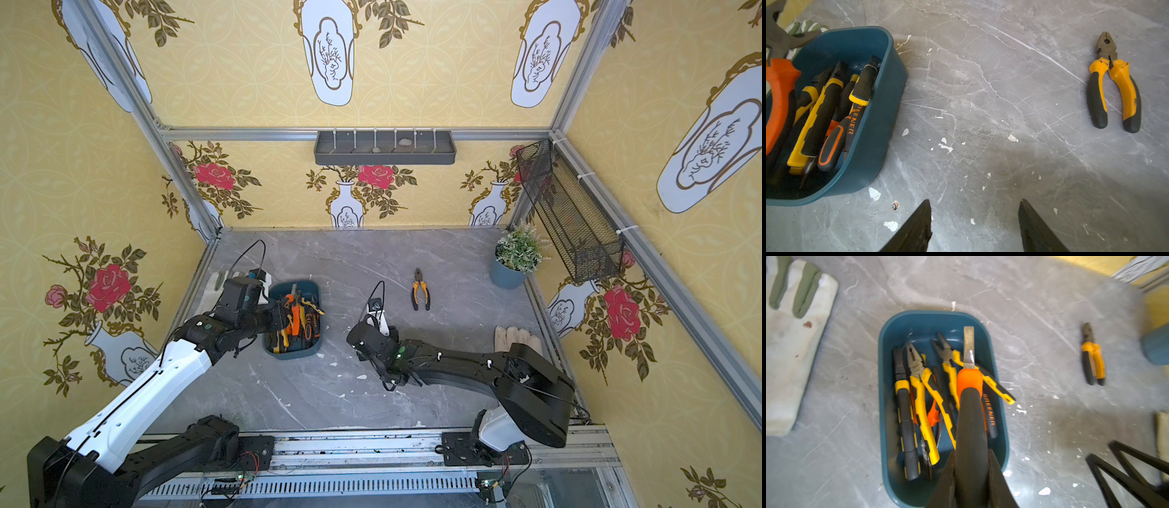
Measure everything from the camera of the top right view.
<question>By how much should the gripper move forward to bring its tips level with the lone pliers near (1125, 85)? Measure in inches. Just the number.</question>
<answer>5.7</answer>
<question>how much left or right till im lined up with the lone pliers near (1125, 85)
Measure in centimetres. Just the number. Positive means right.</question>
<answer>21.8</answer>
